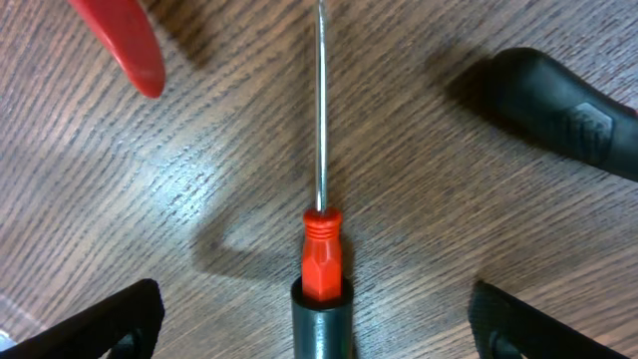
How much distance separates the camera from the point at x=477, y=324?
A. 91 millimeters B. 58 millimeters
A. 91 millimeters
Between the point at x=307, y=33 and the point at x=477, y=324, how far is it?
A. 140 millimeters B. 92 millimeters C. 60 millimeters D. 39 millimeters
B. 92 millimeters
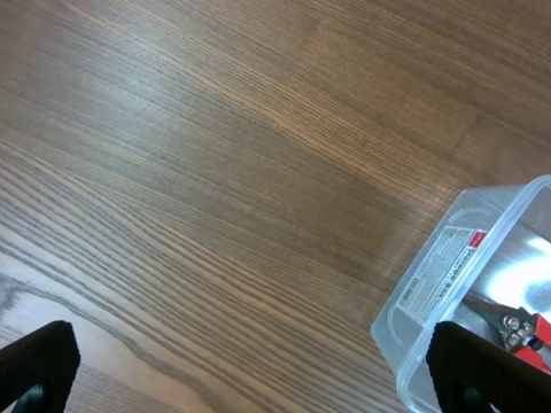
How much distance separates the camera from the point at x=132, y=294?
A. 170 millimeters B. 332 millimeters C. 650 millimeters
B. 332 millimeters
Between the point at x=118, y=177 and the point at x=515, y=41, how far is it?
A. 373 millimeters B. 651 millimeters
A. 373 millimeters
